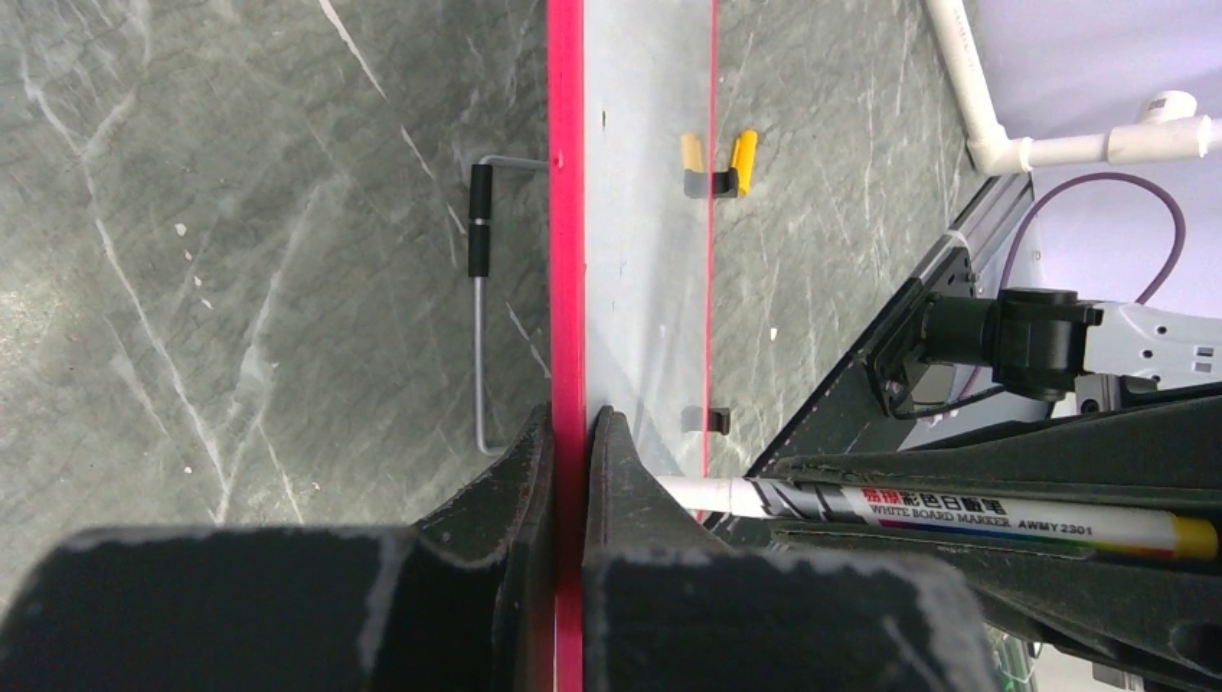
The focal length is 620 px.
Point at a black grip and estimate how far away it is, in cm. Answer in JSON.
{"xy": [482, 172], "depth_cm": 30.7}
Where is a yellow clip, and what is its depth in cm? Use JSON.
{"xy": [744, 144], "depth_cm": 41.2}
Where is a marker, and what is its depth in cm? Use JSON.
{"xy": [1117, 529], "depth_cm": 12.6}
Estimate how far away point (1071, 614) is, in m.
0.120
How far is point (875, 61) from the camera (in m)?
0.512
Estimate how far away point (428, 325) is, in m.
0.302
